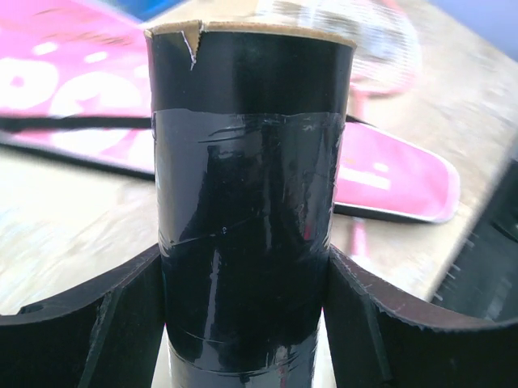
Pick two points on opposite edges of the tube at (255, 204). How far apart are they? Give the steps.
Physical span ≈ 5.7 cm
Edge pixels: (158, 204), (333, 204)
Span in the image = 333 − 158 = 175 px
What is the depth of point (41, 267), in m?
0.319
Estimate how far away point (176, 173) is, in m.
0.091
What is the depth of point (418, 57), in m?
0.528
